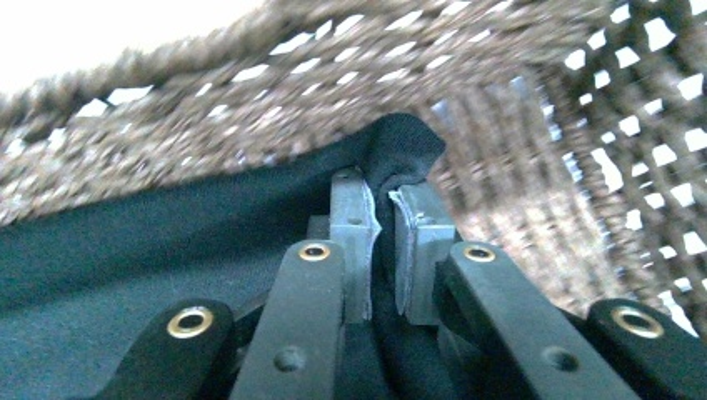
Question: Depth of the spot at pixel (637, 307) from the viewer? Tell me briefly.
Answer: 61 mm, roughly.

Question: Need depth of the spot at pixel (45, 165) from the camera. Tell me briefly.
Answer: 88 mm or so.

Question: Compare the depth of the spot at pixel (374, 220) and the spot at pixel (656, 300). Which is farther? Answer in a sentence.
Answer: That would be the spot at pixel (656, 300).

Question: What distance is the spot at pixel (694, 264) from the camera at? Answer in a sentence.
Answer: The depth is 99 mm.

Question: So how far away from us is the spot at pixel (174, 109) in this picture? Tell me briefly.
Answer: About 83 mm from the camera.

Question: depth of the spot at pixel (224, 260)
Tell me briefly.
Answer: Close to 102 mm.

